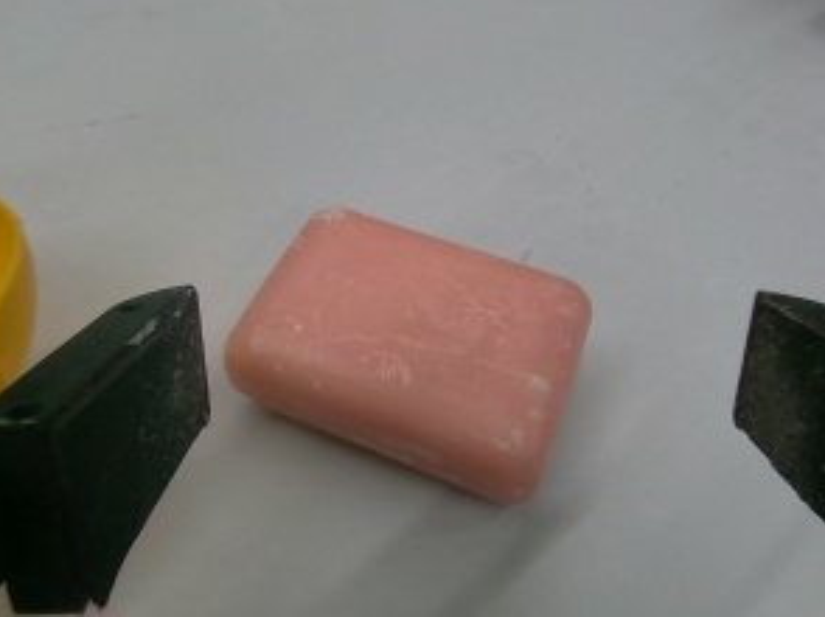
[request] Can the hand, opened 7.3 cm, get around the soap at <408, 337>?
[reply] yes
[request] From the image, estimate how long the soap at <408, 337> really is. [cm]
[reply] 7.5 cm
